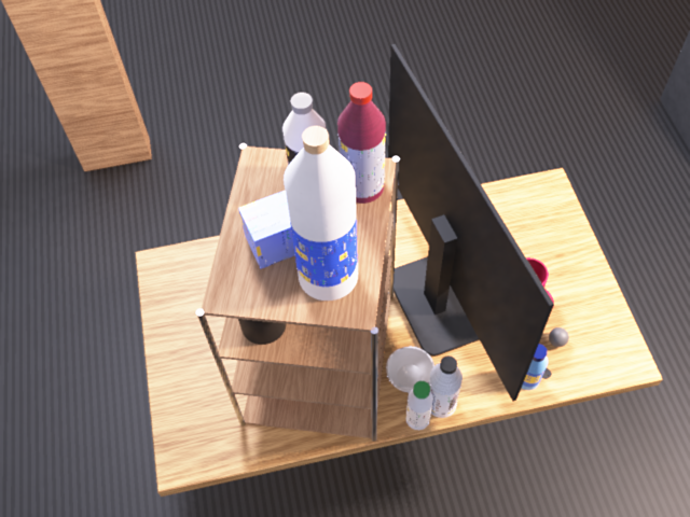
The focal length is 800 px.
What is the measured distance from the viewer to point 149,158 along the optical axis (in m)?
2.674

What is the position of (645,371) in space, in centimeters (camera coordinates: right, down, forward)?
(59.0, 22.2, 157.0)

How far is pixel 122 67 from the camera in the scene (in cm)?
241.2

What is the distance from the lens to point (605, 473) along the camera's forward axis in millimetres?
2069

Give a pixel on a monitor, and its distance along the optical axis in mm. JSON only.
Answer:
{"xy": [459, 246], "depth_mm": 1422}

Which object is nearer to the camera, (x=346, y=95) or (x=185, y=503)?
(x=185, y=503)

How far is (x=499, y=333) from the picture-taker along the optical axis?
137.2cm

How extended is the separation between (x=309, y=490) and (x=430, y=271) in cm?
81.0

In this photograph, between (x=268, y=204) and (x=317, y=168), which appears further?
(x=268, y=204)

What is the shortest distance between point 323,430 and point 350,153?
60.0 centimetres

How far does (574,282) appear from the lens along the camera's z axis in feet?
5.519

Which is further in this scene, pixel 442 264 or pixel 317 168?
pixel 442 264

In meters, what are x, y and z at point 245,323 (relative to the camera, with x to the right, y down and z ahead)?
(-0.155, 0.101, 1.241)

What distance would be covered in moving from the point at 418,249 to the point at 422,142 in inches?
14.13

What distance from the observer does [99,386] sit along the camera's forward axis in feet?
7.361

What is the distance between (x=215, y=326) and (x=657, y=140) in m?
1.736

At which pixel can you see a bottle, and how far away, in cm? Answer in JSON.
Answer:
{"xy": [363, 142], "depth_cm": 113.2}

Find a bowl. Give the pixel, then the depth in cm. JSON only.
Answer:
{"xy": [409, 367], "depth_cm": 158.5}

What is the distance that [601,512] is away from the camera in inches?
79.42

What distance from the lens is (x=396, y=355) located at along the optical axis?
5.162 ft
